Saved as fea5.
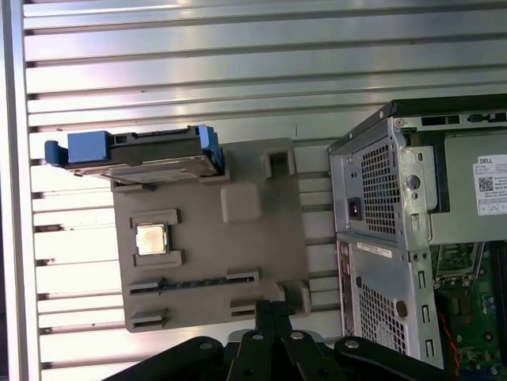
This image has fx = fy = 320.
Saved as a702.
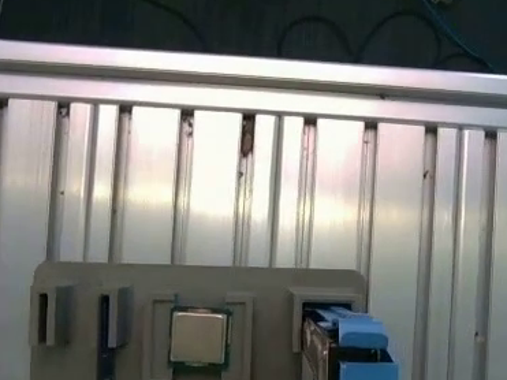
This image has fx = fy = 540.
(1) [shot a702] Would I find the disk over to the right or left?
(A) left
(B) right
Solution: (B) right
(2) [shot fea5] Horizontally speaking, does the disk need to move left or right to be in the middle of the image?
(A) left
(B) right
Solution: (B) right
